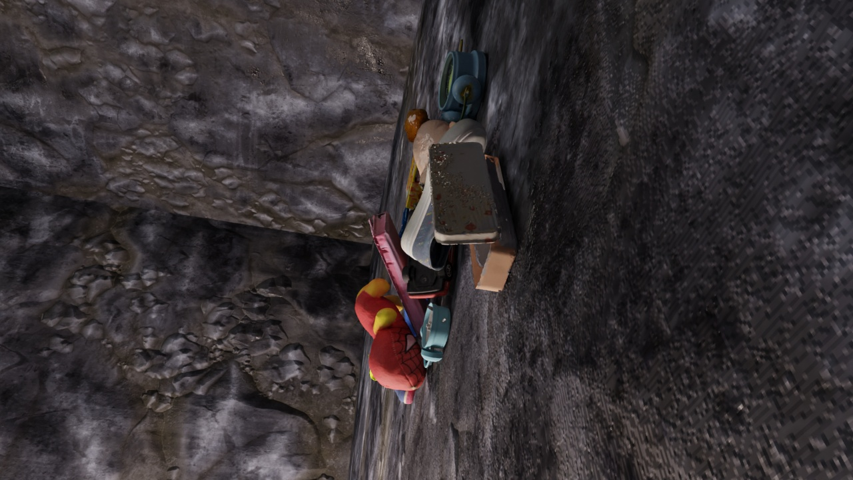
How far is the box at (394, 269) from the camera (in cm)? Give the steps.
Edge pixels: (374, 215), (419, 330)
Physical size parallel to the image plane ≈ 22.4 cm
Apparent size = √((419 - 374)² + (330 - 215)²) = 123 px
Focal length ≈ 610 px
Depth = focal length × physical size / apparent size = 610 × 22.4 / 123 = 111.1 cm
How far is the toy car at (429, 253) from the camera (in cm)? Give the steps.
Edge pixels: (423, 194), (430, 297)
Physical size parallel to the image plane ≈ 17.4 cm
Apparent size = √((430 - 423)² + (297 - 194)²) = 103 px
Depth = focal length × physical size / apparent size = 610 × 17.4 / 103 = 103.0 cm
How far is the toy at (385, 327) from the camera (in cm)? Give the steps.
Edge pixels: (374, 278), (403, 390)
Physical size parallel to the image plane ≈ 21.4 cm
Apparent size = √((403 - 374)² + (390 - 278)²) = 116 px
Depth = focal length × physical size / apparent size = 610 × 21.4 / 116 = 112.5 cm
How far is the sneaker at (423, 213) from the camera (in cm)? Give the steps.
Edge pixels: (468, 118), (417, 262)
Physical size parallel to the image plane ≈ 22.4 cm
Apparent size = √((468 - 417)² + (262 - 118)²) = 153 px
Depth = focal length × physical size / apparent size = 610 × 22.4 / 153 = 89.3 cm
